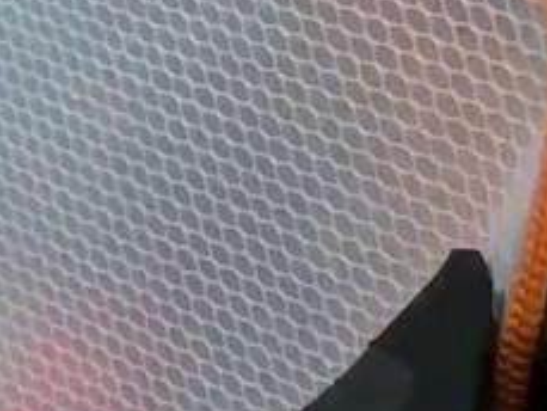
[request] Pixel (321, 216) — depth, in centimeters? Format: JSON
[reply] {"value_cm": 12.9}
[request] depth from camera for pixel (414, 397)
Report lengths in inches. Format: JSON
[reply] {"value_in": 2.5}
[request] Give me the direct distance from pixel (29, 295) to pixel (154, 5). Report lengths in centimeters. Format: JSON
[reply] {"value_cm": 5.6}
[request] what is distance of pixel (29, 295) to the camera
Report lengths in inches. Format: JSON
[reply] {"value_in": 5.9}
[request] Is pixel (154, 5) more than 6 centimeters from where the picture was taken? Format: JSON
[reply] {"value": true}
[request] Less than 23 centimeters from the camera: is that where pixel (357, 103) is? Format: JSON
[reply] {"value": true}
